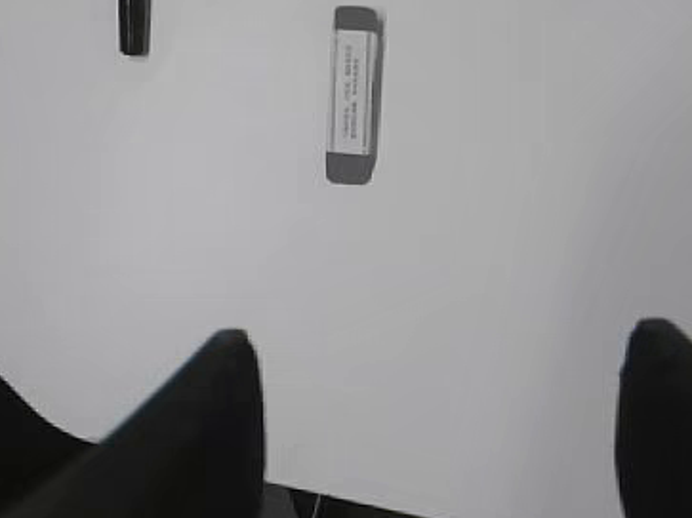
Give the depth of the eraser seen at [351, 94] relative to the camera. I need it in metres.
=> About 0.339 metres from the camera.
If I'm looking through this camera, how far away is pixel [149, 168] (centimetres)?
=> Approximately 36.2 centimetres.
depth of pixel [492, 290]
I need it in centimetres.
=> The depth is 35.1 centimetres.
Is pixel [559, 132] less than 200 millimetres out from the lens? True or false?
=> false
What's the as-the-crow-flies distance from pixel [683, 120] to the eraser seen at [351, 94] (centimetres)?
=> Straight line: 12.4 centimetres.
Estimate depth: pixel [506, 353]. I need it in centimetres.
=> About 35.4 centimetres.
